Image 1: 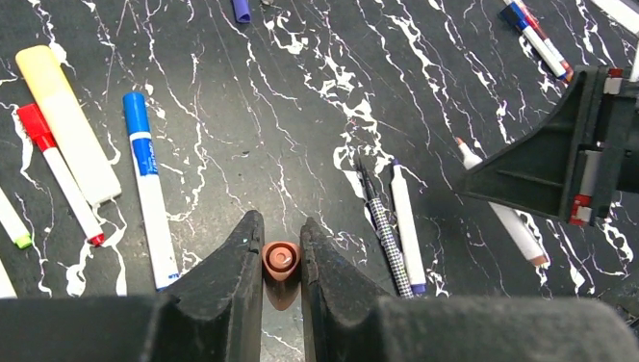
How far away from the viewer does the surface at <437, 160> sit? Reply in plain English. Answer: I'd estimate 39.0 cm.
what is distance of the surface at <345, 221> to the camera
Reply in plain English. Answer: About 33.7 cm.
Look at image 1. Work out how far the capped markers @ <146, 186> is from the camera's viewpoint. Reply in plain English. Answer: 27.3 cm from the camera.
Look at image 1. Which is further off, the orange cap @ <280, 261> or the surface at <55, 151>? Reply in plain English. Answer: Probably the surface at <55, 151>.
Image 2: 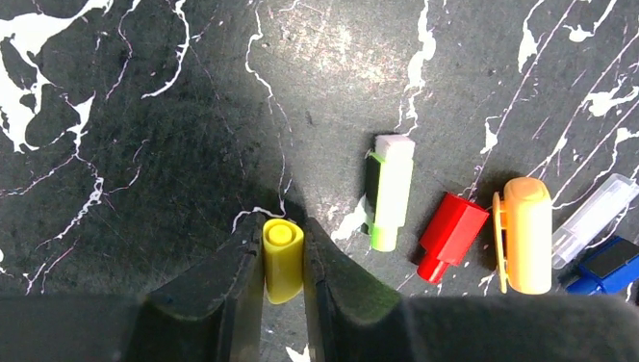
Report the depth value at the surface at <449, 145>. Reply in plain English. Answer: 15.6 cm from the camera.
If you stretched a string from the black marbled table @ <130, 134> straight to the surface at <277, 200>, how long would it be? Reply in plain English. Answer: They're about 5.4 cm apart.
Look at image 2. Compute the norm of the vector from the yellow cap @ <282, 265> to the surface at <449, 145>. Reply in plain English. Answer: Approximately 7.6 cm.
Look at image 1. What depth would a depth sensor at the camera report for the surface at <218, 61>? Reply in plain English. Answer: That's 33.7 cm.
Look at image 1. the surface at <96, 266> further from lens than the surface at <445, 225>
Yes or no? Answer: no
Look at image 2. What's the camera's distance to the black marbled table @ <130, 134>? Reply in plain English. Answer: 12.9 cm from the camera.
